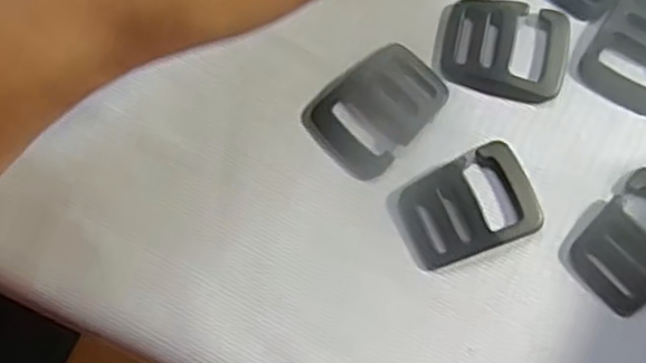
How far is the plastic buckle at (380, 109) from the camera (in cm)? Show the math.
Opposite edges: (419, 58), (330, 156)
Actual size ≈ 4.6 cm
Apparent size = sqrt((419 - 330)^2 + (156 - 58)^2) = 132 px
Focal length ≈ 760 px
Depth = focal length * actual size / apparent size = 760 * 4.6 / 132 = 26.5 cm
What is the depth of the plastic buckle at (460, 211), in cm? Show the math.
Opposite edges: (402, 231), (529, 180)
Actual size ≈ 4.6 cm
Apparent size = sqrt((529 - 402)^2 + (231 - 180)^2) = 137 px
Depth = focal length * actual size / apparent size = 760 * 4.6 / 137 = 25.5 cm
